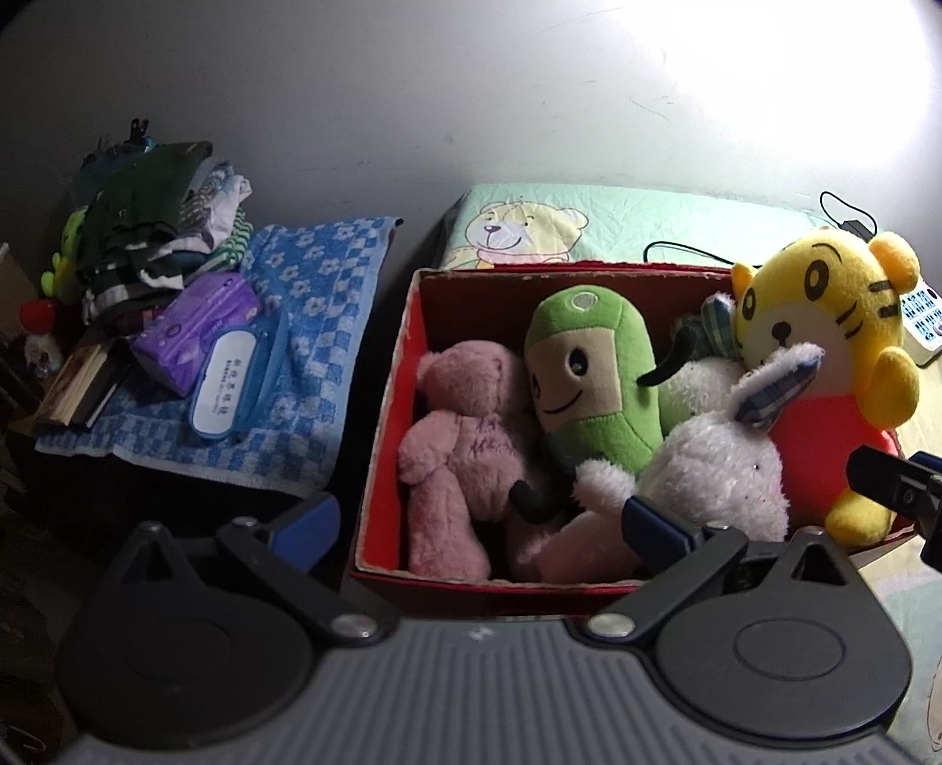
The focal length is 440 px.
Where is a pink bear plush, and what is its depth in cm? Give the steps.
Location: (463, 458)
Edge pixels: (400, 445), (525, 475)
Size in the image = sqrt((525 - 400)^2 + (475 - 445)^2) = 129 px
Actual size ≈ 6.9 cm
Depth = focal length * actual size / size in the image = 440 * 6.9 / 129 = 23.5 cm
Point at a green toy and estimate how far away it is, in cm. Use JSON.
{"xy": [593, 370], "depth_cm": 21.9}
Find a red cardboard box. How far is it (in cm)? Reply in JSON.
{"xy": [449, 306], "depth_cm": 28.7}
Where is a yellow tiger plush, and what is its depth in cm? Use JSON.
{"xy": [832, 290], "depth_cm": 16.4}
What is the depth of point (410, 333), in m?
0.252
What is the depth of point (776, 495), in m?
0.152
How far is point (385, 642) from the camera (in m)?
0.055
